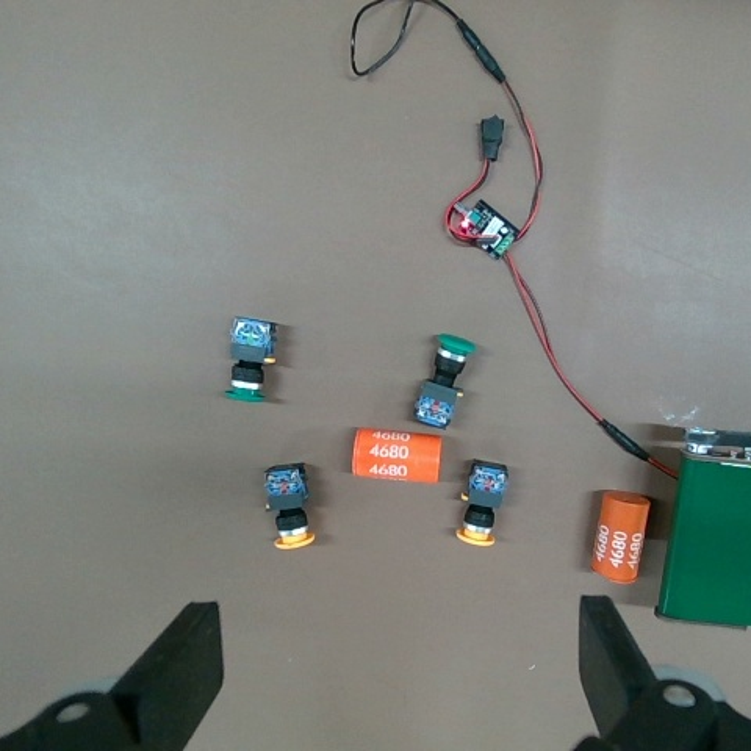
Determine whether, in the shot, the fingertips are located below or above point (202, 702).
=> The fingertips appear above point (202, 702) in the shot.
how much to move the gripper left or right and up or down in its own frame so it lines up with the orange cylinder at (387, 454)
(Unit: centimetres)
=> It's 4.2 centimeters to the left and 4.0 centimeters down in the gripper's frame.
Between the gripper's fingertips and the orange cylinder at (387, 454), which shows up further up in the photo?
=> The orange cylinder at (387, 454) is further up in the photo.
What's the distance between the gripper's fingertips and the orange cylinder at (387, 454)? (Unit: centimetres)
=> Looks like 40.2 centimeters.
